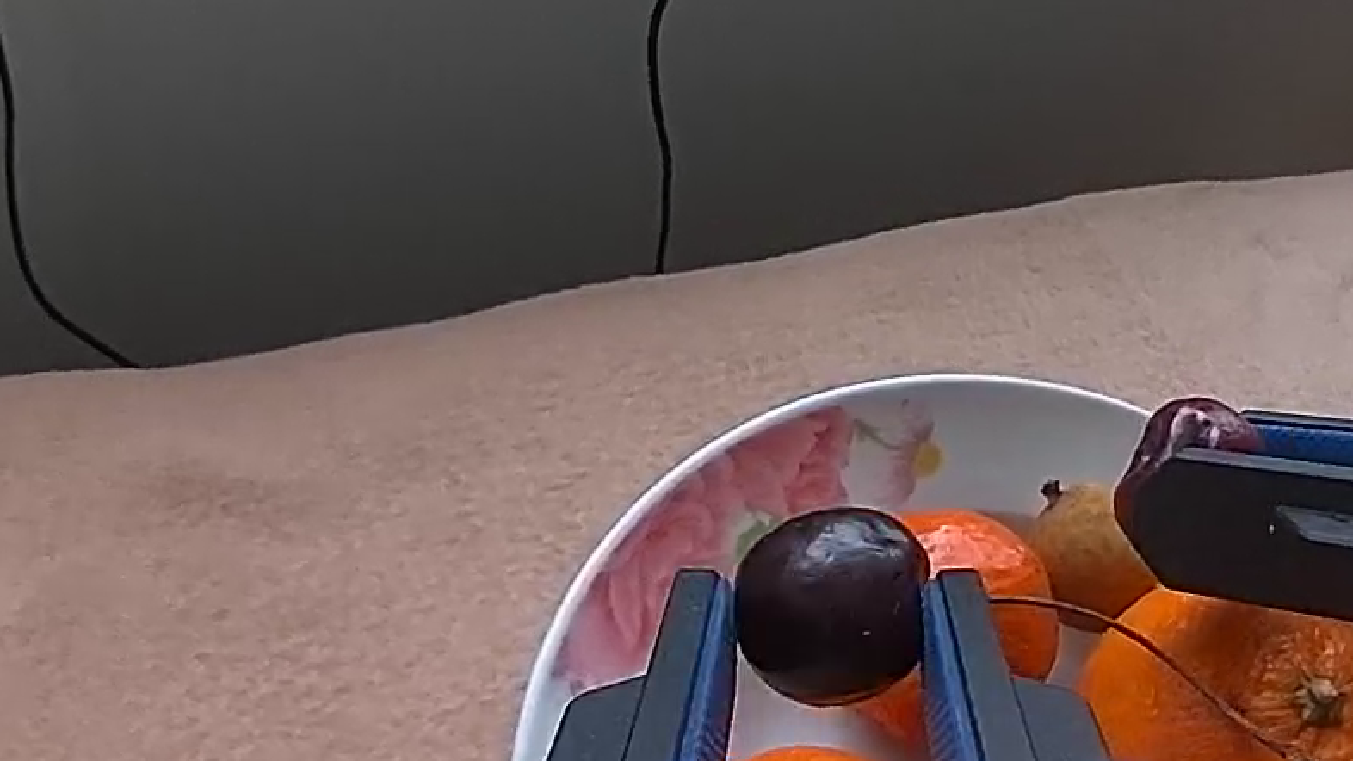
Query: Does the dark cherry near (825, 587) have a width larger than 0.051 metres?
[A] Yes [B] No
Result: B
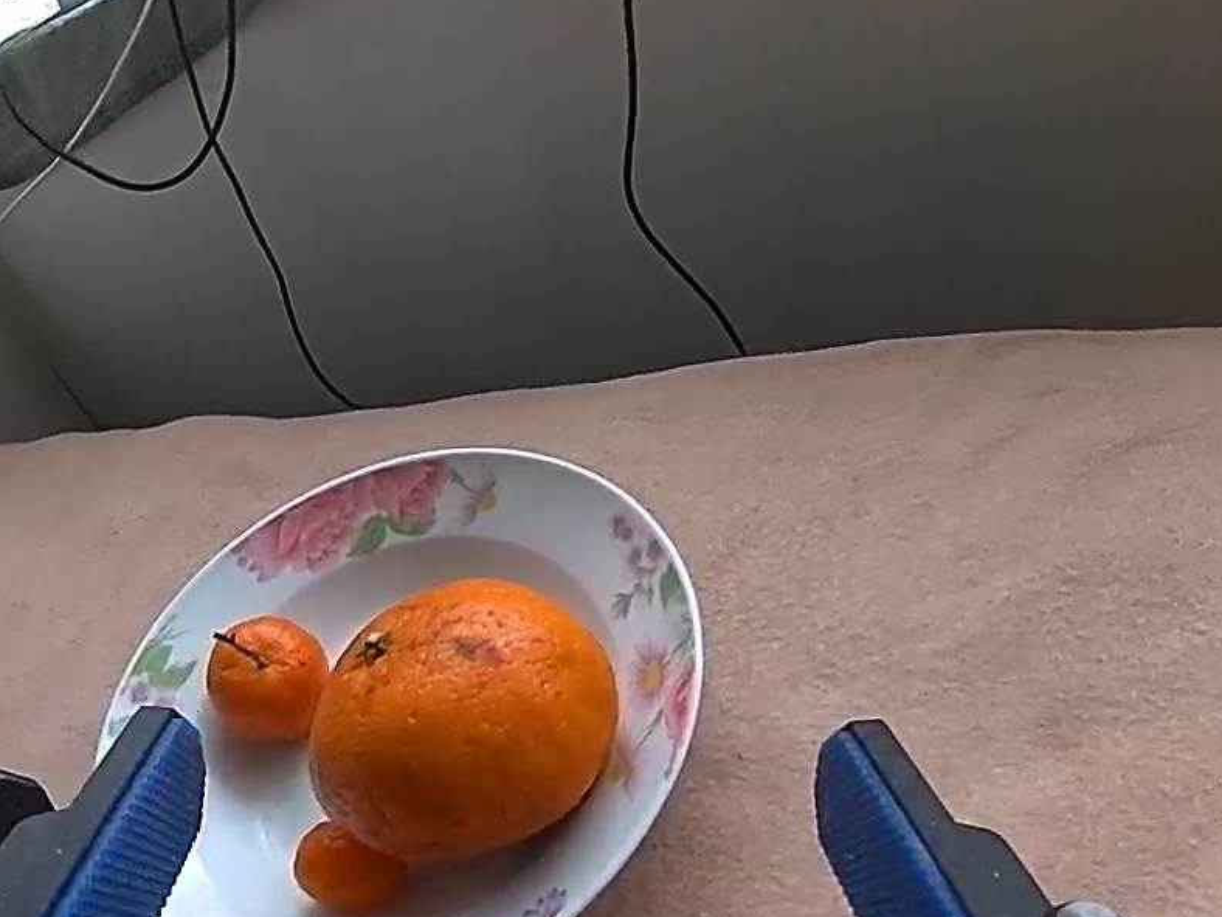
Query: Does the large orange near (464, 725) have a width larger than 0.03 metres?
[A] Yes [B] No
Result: A
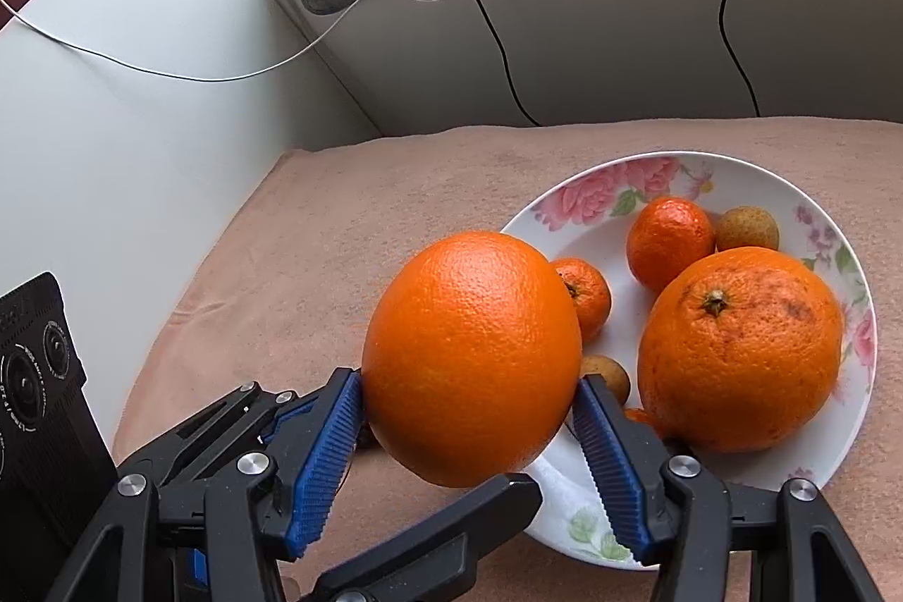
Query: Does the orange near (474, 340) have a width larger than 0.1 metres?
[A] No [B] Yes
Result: A
